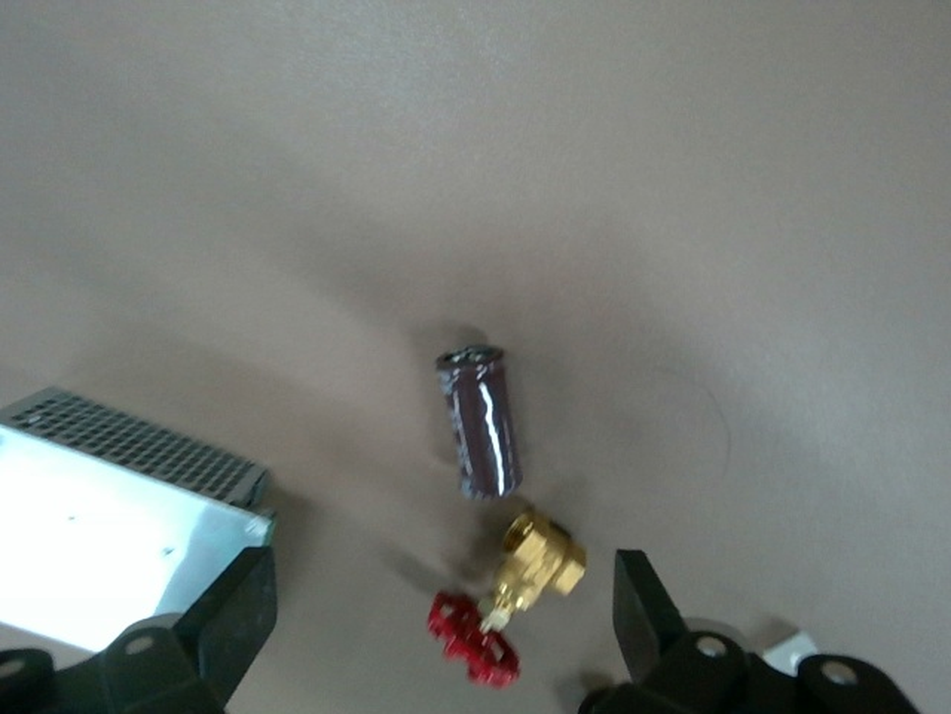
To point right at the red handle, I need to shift 0.015 metres to the right and 0.079 metres down.
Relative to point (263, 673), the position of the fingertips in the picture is higher.
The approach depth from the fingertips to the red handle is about 0.088 metres.
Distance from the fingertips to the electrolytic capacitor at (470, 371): 0.093 metres.
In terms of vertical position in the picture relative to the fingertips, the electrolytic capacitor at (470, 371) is further up.
